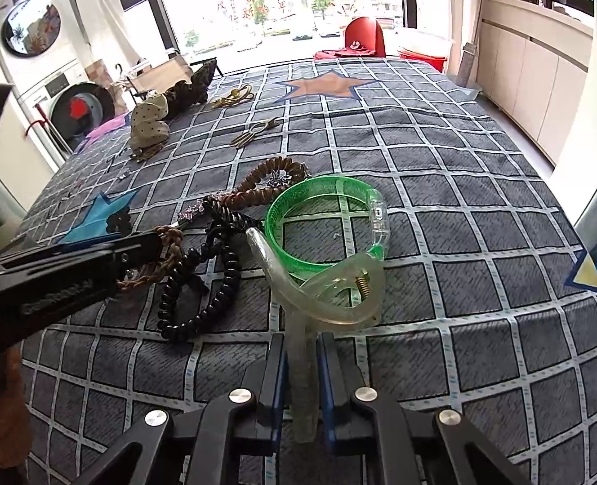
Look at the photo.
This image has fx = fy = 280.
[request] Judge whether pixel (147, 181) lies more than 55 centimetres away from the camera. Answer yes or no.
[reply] No.
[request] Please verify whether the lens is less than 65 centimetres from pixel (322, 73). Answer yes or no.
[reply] Yes.
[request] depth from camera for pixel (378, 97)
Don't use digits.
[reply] Thirty centimetres.
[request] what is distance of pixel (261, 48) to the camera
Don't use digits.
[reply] One hundred seventy-two centimetres.
